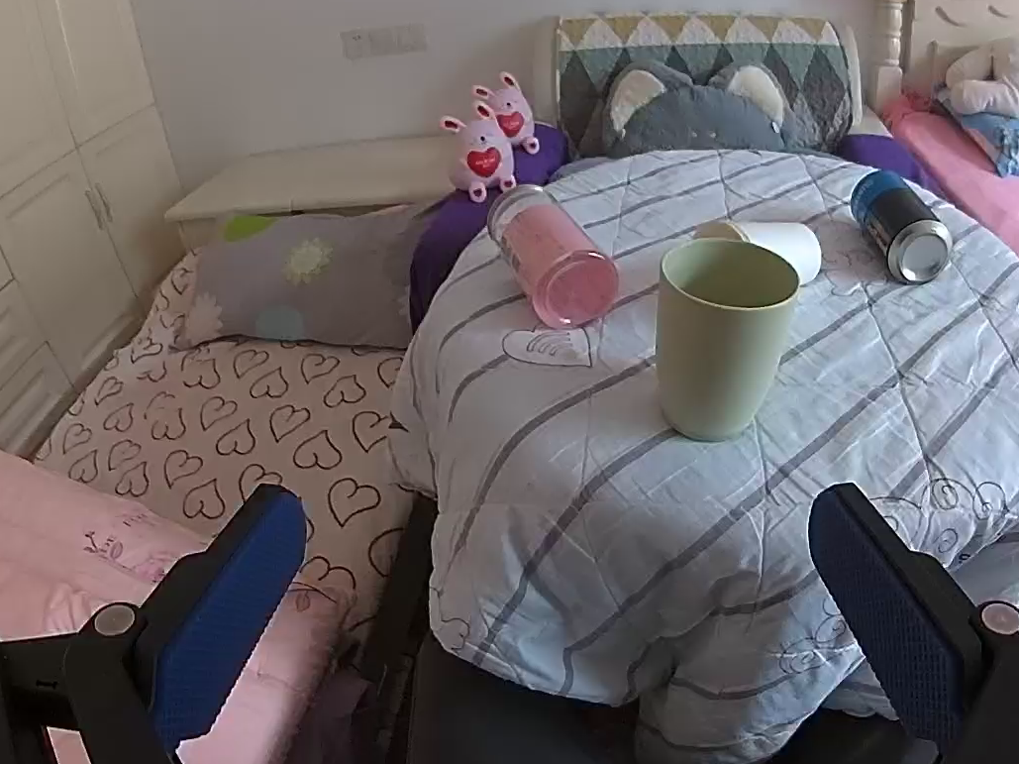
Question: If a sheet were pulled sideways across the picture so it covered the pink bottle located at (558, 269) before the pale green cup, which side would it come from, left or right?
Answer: left

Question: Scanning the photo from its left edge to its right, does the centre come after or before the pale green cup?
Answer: before

